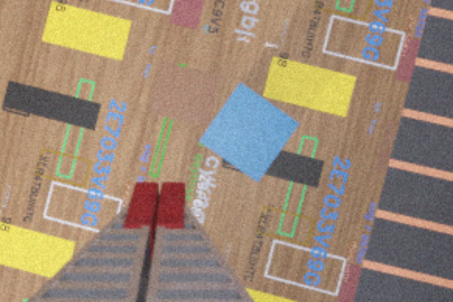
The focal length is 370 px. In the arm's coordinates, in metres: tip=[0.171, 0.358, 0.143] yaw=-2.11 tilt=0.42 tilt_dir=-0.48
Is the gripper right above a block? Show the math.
Block: at (249, 133)
Going straight down, the gripper lands at: (181, 173)
Error right in the picture ~ 0.039 m
Error up in the picture ~ 0.026 m
Picture right, in the arm's axes = (cos(yaw), sin(yaw)) = (cos(-2.11), sin(-2.11)) = (-0.513, -0.858)
Picture up, in the arm's axes = (-sin(yaw), cos(yaw)) = (0.858, -0.513)
Move = error right * picture right + error up * picture up = 0.039 * (-0.513, -0.858) + 0.026 * (0.858, -0.513) = (0.002, -0.047) m
New position = tip + move = (0.171, 0.358) + (0.002, -0.047) = (0.173, 0.311) m
Length of the move = sqrt(0.002**2 + (-0.047)**2) = 0.047 m
Lined up (within 0.02 m)? 0.047 >= 0.02, so no
